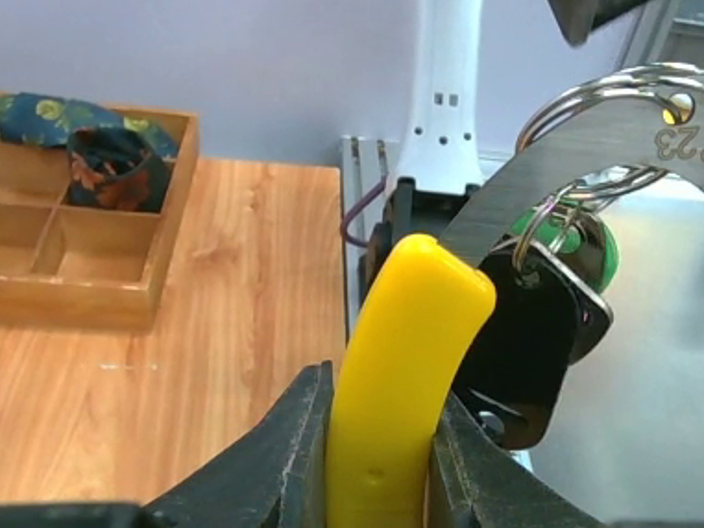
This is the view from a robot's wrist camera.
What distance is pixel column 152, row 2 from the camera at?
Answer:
Somewhere near 28.7 in.
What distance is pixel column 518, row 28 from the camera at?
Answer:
Somewhere near 29.6 in.
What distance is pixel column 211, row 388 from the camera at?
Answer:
Somewhere near 21.2 in.
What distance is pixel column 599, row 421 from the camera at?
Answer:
Somewhere near 22.0 in.
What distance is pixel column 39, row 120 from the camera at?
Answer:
Somewhere near 25.7 in.
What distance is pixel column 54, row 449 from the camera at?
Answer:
Somewhere near 19.0 in.
